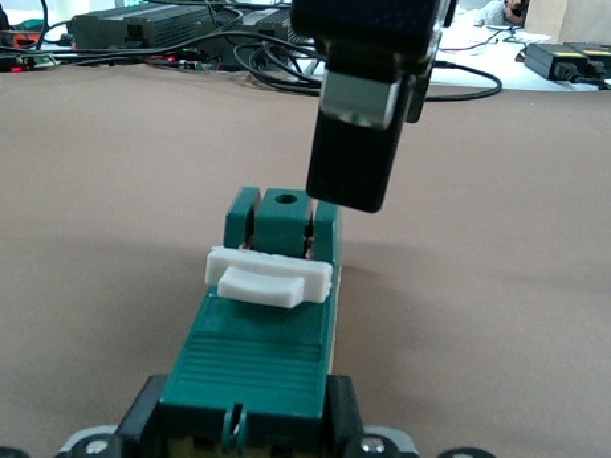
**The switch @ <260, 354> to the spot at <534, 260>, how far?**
6.7 inches.

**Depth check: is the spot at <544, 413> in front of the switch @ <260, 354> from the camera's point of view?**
Nope.

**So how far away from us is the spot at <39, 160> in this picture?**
14.1 inches.

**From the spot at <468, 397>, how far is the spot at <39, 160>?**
12.8 inches.

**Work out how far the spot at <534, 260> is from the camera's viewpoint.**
10.1 inches.

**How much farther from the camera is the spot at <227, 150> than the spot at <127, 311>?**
6.8 inches.

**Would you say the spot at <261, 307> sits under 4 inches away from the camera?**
Nope.

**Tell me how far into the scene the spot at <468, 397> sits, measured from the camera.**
6.9 inches.

